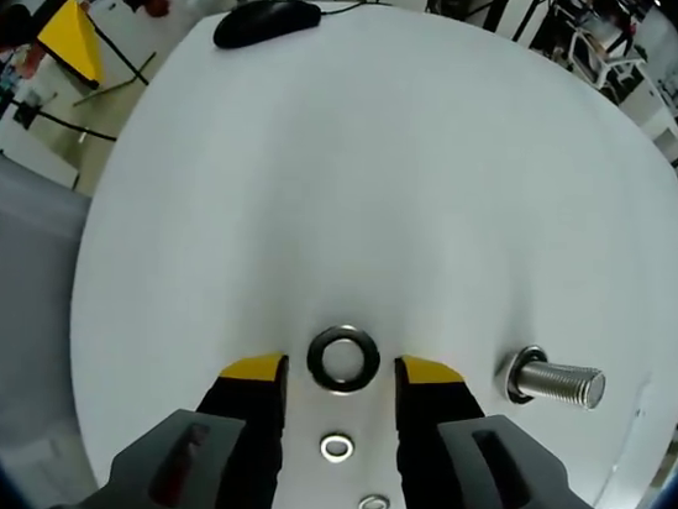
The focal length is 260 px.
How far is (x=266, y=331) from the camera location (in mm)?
128

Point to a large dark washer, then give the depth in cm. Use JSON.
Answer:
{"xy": [342, 357], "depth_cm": 12.6}

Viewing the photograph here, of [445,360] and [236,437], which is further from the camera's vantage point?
[445,360]

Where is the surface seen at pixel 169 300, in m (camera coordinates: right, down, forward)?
(-0.099, 0.028, 0.130)

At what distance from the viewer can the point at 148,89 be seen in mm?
173

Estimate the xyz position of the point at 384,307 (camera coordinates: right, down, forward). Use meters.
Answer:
(0.024, 0.027, 0.132)

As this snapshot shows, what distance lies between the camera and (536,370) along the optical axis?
0.097m

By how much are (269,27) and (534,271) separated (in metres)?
0.296

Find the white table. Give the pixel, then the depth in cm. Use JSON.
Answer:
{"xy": [395, 166], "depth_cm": 15.1}

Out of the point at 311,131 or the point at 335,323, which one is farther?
the point at 311,131

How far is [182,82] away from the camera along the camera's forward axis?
0.172 meters

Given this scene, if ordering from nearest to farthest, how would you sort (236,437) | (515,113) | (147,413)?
1. (236,437)
2. (147,413)
3. (515,113)

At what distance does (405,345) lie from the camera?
0.128 metres

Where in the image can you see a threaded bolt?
[556,381]

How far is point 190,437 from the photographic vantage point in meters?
0.050

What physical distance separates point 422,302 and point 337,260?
0.167 ft

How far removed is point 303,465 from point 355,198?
0.156m

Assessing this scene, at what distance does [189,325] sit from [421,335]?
0.419 ft

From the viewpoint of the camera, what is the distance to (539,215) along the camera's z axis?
0.482 feet

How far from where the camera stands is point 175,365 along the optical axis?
0.121 meters
